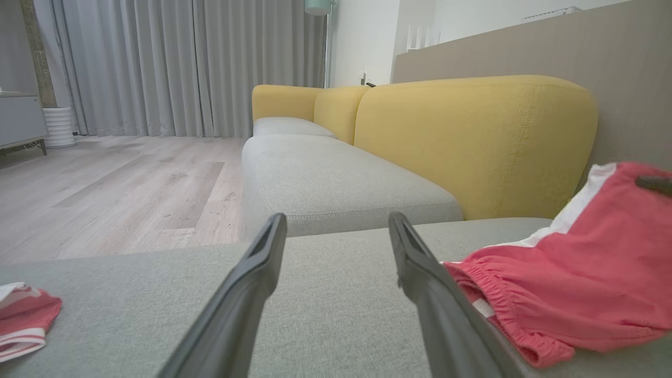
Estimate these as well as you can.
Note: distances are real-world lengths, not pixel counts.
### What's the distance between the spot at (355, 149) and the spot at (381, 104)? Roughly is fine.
32 cm

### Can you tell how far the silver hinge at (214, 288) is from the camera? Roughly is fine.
I can't tell, because I don't see any silver hinge.

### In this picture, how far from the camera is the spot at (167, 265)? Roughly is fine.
30 cm

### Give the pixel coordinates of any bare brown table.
I'd need a view that shows the bare brown table, and this one doesn't.

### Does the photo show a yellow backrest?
Yes

